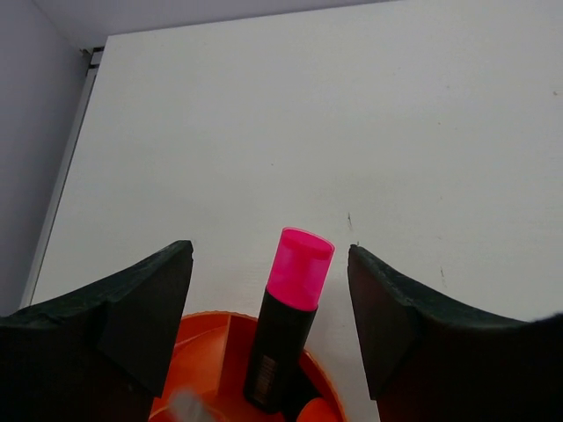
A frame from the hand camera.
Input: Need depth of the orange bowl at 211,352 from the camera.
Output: 19.0 cm
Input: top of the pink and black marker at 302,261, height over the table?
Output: 14.1 cm
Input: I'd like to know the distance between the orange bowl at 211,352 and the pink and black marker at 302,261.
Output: 8.1 cm
